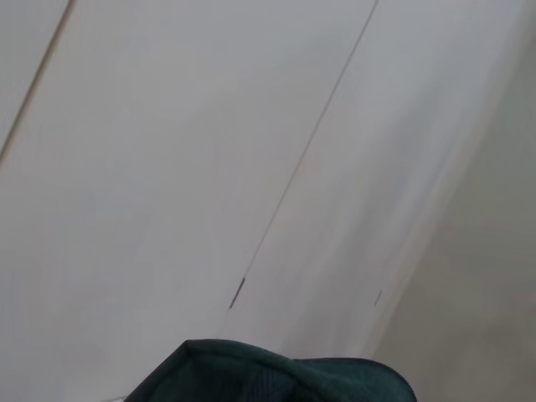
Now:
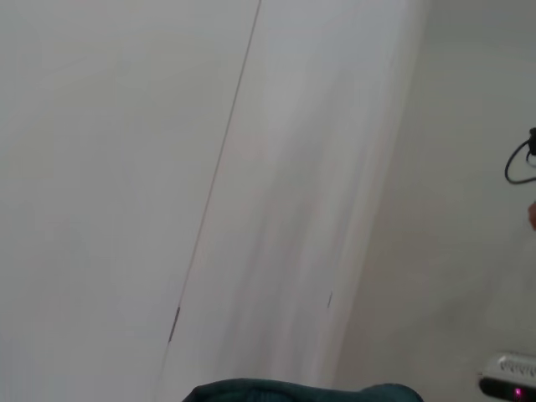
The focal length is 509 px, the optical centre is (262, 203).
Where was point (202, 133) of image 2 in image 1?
[300, 113]
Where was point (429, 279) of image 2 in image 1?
[483, 297]
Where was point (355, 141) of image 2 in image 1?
[439, 143]
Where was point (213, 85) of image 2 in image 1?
[320, 67]
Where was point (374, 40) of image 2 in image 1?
[481, 43]
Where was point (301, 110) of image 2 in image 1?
[396, 104]
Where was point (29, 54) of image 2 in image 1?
[168, 11]
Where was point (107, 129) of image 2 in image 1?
[219, 95]
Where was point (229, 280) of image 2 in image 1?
[293, 260]
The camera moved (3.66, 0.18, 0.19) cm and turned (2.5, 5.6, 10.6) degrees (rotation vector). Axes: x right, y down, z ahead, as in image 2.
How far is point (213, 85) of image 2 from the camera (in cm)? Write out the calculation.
In image 1: (320, 67)
Lens distortion: small
Without the rotation = (320, 67) rotated by (-2.5, -5.6, -10.6) degrees = (246, 87)
Disparity in x = 246 − 213 = 33 px
Pixels from centre = 246 − 262 = -16 px
Depth = (focal length × move right − pixels from centre × move ahead) ÷ disparity = (509 × 3.66 − (-16) × 0.19) ÷ 33 = (1862.94 − (-3.04)) ÷ 33 = 1865.98 ÷ 33 = 56.5 cm
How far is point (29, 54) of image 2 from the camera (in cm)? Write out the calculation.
In image 1: (168, 11)
Lens distortion: small
Without the rotation = (168, 11) rotated by (-2.5, -5.6, -10.6) degrees = (85, 56)
Disparity in x = 85 − 29 = 56 px
Pixels from centre = 85 − 262 = -177 px
Depth = (focal length × move right − pixels from centre × move ahead) ÷ disparity = (509 × 3.66 − (-177) × 0.19) ÷ 56 = (1862.94 − (-33.63)) ÷ 56 = 1896.57 ÷ 56 = 33.9 cm
